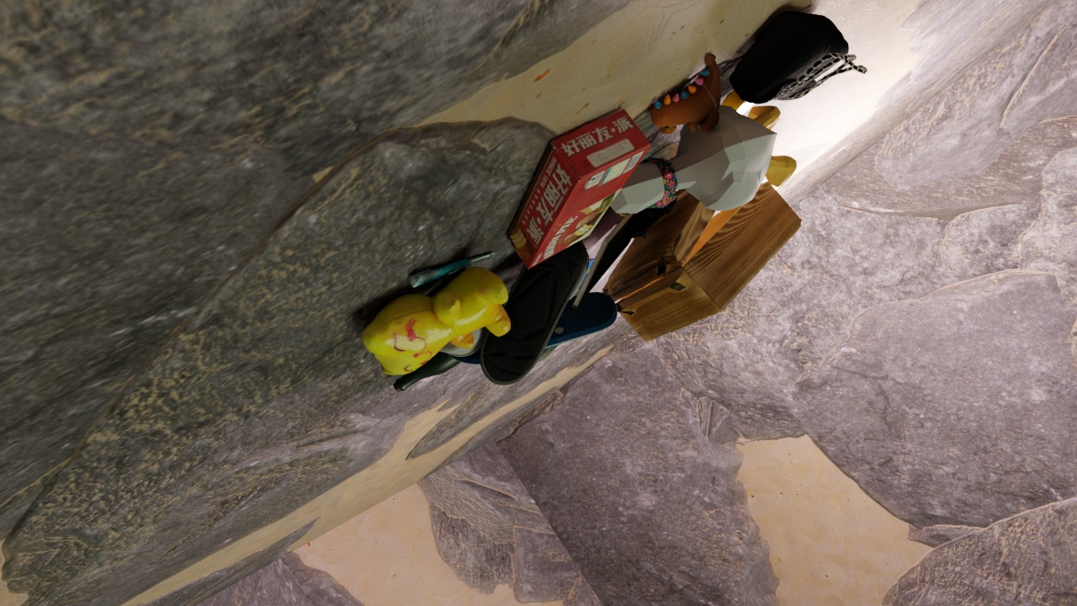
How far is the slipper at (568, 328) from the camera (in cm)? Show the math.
Edges: (460, 361), (615, 304)
Actual size across the line of sight ≈ 27.4 cm
Apparent size = √((615 − 460)² + (361 − 304)²) = 165 px
Focal length ≈ 770 px
Distance = focal length × actual size / apparent size = 770 × 27.4 / 165 = 127.9 cm
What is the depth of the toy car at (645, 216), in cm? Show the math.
Edges: (631, 237), (675, 199)
Actual size across the line of sight ≈ 10.0 cm
Apparent size = √((675 − 631)² + (237 − 199)²) = 58 px
Distance = focal length × actual size / apparent size = 770 × 10.0 / 58 = 132.8 cm
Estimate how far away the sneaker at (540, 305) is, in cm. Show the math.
Edges: (578, 242), (502, 385)
Actual size across the line of sight ≈ 25.6 cm
Apparent size = √((578 − 502)² + (385 − 242)²) = 162 px
Distance = focal length × actual size / apparent size = 770 × 25.6 / 162 = 121.7 cm
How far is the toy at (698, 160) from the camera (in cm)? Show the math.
Edges: (619, 213), (740, 113)
Actual size across the line of sight ≈ 21.4 cm
Apparent size = √((740 − 619)² + (213 − 113)²) = 157 px
Distance = focal length × actual size / apparent size = 770 × 21.4 / 157 = 105.0 cm
